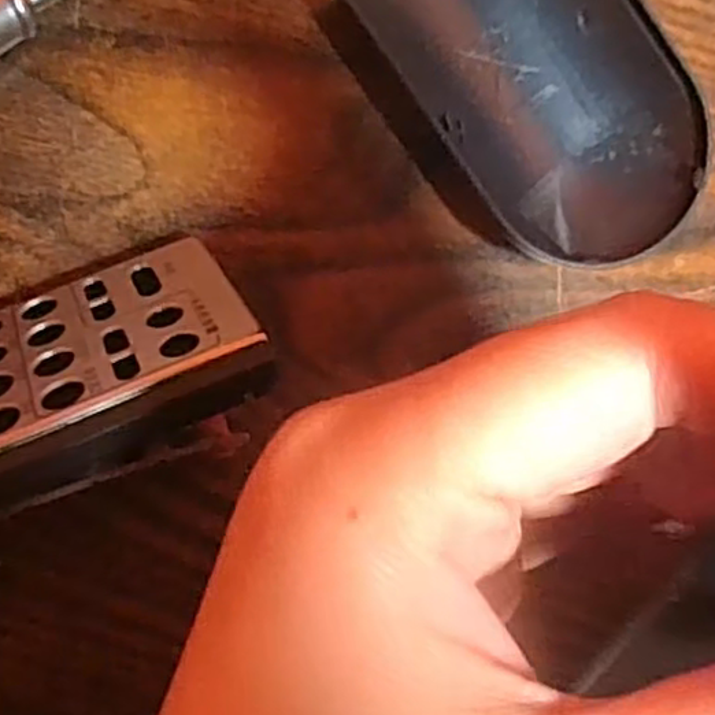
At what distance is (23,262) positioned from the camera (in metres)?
0.173

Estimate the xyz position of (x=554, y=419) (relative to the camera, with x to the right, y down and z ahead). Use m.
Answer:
(0.020, 0.007, 0.101)

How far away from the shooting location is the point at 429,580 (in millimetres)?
101

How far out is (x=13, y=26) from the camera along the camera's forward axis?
15.9 cm

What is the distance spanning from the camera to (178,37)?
179 mm

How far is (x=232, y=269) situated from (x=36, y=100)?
5.1cm

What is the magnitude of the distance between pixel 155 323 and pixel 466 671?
78 millimetres

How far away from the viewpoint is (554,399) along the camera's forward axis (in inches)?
3.97

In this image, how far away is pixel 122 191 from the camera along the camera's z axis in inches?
6.99

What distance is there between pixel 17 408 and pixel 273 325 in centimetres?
6.1

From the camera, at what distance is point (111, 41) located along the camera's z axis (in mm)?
175

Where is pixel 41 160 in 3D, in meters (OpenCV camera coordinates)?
(-0.062, -0.039, 0.172)

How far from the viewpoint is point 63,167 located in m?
0.174

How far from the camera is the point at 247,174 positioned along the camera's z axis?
184 mm

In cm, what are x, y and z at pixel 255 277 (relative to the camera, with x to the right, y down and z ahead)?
(-2.1, -1.6, 18.4)

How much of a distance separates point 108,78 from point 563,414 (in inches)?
4.70
